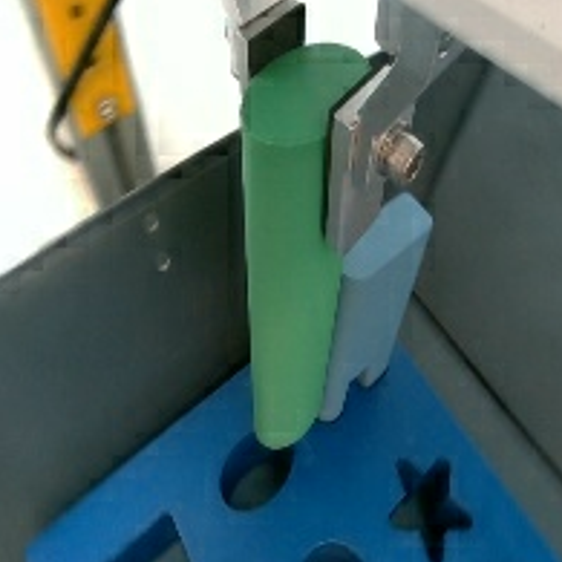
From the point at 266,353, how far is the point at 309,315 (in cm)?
2.8

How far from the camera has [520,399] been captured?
0.321 meters

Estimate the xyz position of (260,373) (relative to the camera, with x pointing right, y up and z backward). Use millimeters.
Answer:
(-9, -31, -203)

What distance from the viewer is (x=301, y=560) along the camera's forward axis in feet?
0.783

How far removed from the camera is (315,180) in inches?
5.02

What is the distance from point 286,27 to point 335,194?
0.138 ft

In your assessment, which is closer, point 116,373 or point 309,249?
point 309,249

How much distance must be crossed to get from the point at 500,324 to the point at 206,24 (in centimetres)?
38.2

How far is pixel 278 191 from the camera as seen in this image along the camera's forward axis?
0.130 m

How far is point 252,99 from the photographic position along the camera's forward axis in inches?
5.10

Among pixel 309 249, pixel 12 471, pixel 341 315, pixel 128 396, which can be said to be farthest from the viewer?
pixel 128 396

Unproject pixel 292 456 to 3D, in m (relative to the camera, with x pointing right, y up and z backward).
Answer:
(0.007, -0.078, -0.266)

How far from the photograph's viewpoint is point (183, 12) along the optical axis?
0.503 meters

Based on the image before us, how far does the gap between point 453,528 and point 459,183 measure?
196 mm

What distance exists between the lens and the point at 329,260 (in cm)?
15.7

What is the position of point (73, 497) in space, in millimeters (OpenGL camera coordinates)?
(-124, -97, -271)

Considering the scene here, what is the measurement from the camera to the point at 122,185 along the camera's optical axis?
0.916 ft

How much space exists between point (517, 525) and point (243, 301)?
0.616 feet

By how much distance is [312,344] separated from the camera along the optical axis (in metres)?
0.185

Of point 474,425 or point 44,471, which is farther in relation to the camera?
point 474,425

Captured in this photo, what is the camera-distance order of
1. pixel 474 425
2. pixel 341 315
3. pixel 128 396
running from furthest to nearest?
pixel 474 425 → pixel 128 396 → pixel 341 315

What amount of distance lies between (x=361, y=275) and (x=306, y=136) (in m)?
0.084

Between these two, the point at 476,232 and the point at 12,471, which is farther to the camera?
the point at 476,232
